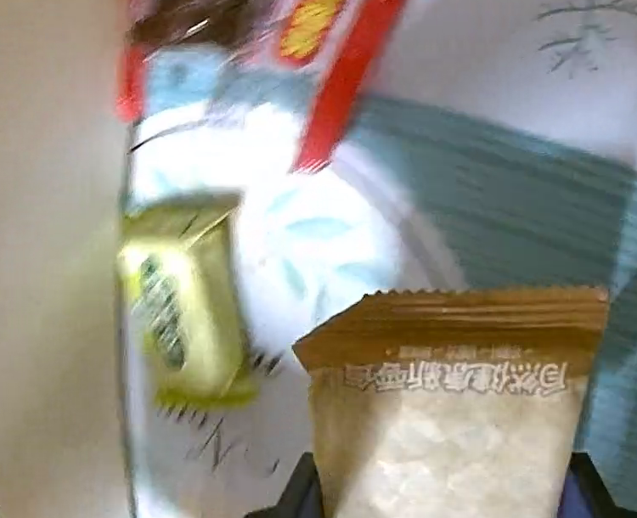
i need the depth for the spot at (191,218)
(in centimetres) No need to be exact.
approximately 16 centimetres

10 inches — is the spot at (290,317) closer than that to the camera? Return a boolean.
true

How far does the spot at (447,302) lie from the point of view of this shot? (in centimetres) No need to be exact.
approximately 9 centimetres

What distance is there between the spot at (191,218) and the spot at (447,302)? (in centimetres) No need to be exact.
approximately 10 centimetres

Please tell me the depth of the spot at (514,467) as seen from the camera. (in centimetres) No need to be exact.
approximately 9 centimetres

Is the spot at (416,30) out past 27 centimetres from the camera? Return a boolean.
false

